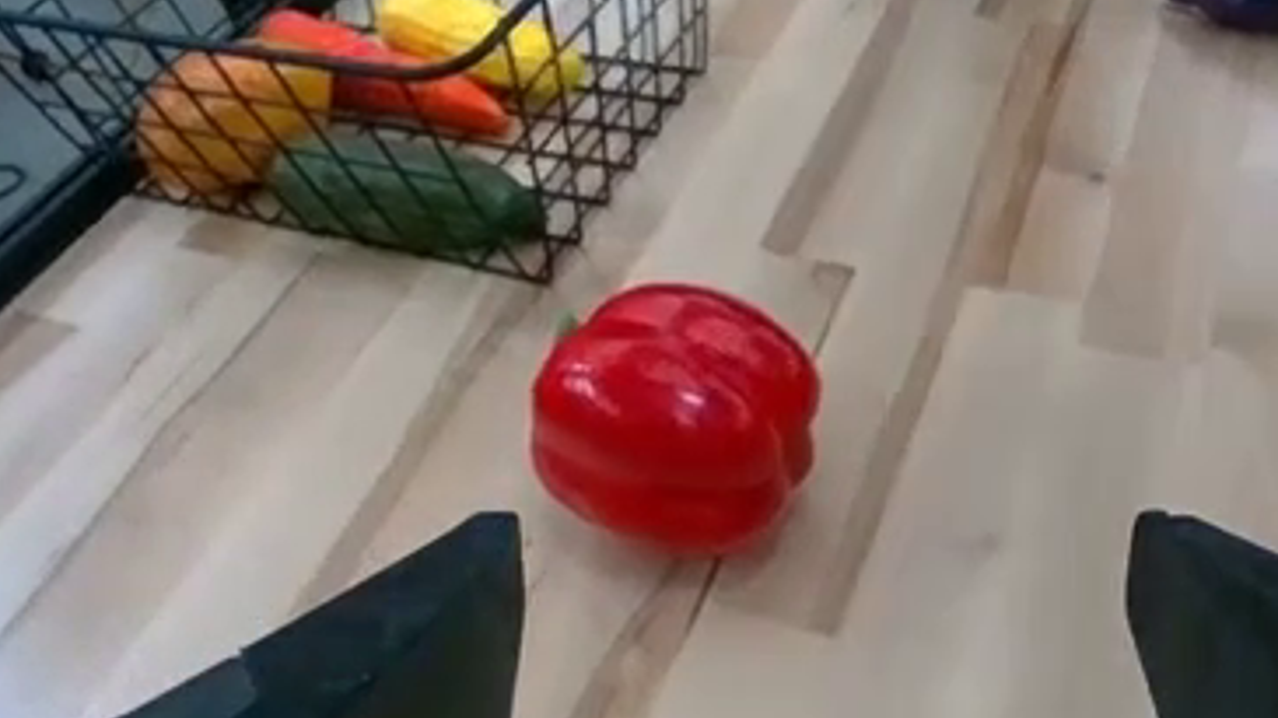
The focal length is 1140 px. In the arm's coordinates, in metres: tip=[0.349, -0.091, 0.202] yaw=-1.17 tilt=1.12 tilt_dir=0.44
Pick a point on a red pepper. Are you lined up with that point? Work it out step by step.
Red pepper: at (674, 390)
Where the gripper would land if lowered straight down: below the image
Error right in the image ~ -0.040 m
Error up in the image ~ 0.158 m
Image right, in the arm's axes = (cos(yaw), sin(yaw)) = (cos(-1.17), sin(-1.17)) = (0.390, -0.921)
Image up, in the arm's axes = (-sin(yaw), cos(yaw)) = (0.921, 0.390)
Move = error right * image right + error up * image up = -0.040 * (0.390, -0.921) + 0.158 * (0.921, 0.390) = (0.130, 0.098) m
Target = tip + move = (0.349, -0.091) + (0.130, 0.098) = (0.479, 0.007) m
Length of the move = sqrt(0.130**2 + 0.098**2) = 0.163 m
Lined up (within 0.02 m)? 0.163 >= 0.02, so no
